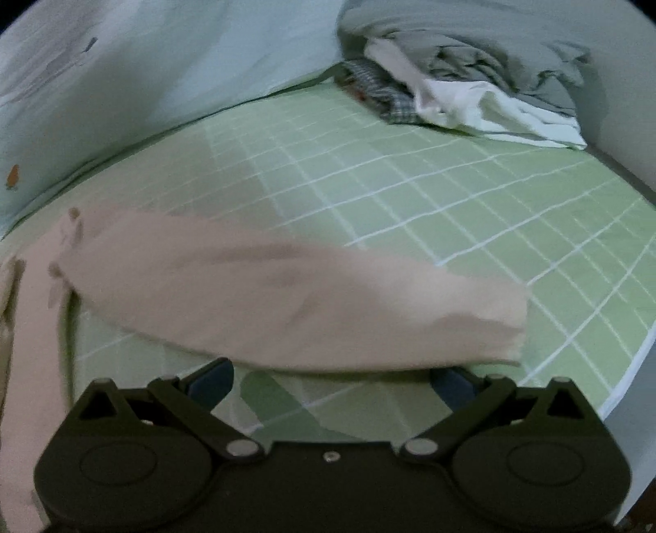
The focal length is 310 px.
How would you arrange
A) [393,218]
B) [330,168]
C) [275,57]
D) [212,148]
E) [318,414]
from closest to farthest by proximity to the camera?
[318,414] → [393,218] → [330,168] → [212,148] → [275,57]

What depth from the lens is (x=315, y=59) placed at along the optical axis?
0.441 meters

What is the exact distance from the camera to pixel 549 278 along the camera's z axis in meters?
0.175

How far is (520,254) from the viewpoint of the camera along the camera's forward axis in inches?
7.49

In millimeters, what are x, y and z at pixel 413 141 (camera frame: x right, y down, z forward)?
(84, -157, 307)

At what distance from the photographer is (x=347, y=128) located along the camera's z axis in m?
0.347

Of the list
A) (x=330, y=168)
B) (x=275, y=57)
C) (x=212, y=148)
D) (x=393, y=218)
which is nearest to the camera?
(x=393, y=218)

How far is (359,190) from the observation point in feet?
0.831

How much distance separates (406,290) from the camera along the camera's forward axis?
177 millimetres

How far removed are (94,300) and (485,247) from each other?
12.42 inches

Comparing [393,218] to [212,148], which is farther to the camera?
[212,148]

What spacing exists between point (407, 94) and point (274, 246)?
0.280 meters

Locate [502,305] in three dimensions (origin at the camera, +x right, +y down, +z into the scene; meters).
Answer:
(0.094, 0.012, 0.159)

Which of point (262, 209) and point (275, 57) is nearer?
point (262, 209)

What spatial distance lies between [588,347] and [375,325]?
136mm

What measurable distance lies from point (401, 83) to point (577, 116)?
262 millimetres

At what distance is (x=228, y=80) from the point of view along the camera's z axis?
42.6 cm

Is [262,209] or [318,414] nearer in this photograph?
[318,414]

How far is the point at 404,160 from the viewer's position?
282 millimetres

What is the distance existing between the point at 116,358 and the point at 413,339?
0.633 ft

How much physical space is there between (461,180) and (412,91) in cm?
16.3

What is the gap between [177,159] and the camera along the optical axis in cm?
36.1

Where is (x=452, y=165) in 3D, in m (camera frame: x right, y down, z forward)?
(0.113, -0.116, 0.271)
